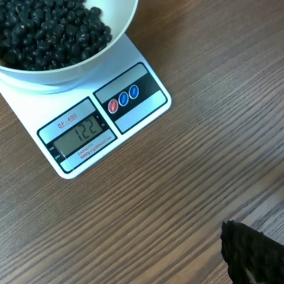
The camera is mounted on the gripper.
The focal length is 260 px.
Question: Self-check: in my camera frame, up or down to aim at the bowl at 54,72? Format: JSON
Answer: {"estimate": "up"}

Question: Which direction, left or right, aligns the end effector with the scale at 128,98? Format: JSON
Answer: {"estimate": "right"}

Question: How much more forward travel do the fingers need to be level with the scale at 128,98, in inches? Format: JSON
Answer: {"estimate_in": 8.0}

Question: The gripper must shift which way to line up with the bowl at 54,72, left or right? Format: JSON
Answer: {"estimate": "left"}

